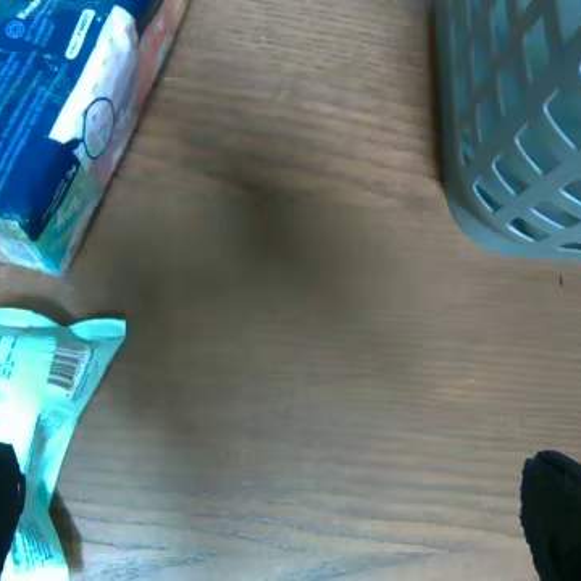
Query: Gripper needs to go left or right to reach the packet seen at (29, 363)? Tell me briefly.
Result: Left.
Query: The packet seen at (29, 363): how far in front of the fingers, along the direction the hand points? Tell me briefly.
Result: Roughly 4.3 in.
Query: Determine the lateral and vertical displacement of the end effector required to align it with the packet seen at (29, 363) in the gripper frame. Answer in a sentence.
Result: Move 3.9 in left and 2.0 in down.
